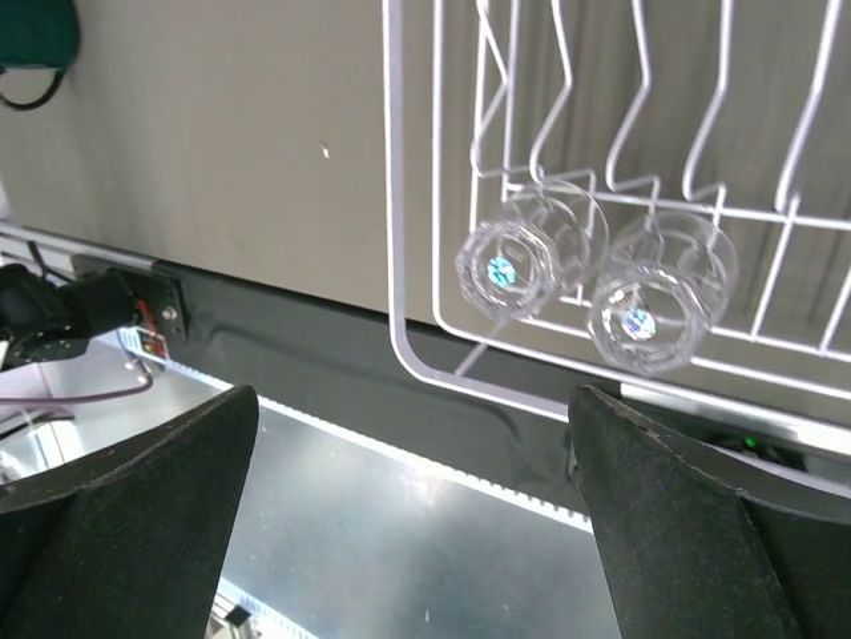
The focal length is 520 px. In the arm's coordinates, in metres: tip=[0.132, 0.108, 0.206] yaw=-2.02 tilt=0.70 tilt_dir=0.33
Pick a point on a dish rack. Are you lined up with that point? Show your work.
Dish rack: pixel (497, 99)
Where the gripper would land if lowered vertically: (537, 287)
Gap right in the image: about -0.059 m
Gap up in the image: about 0.079 m
Image right, in the arm's axes = (cos(yaw), sin(yaw)) = (cos(-2.02), sin(-2.02)) = (-0.434, -0.901)
Image up, in the arm's axes = (-sin(yaw), cos(yaw)) = (0.901, -0.434)
Move = gap right * image right + gap up * image up = -0.059 * (-0.434, -0.901) + 0.079 * (0.901, -0.434) = (0.097, 0.019) m
Target = tip + move = (0.132, 0.108) + (0.097, 0.019) = (0.229, 0.127) m
Distance to move = sqrt(0.097^2 + 0.019^2) = 0.099 m
Lined up (within 0.02 m)? 0.099 >= 0.02, so no
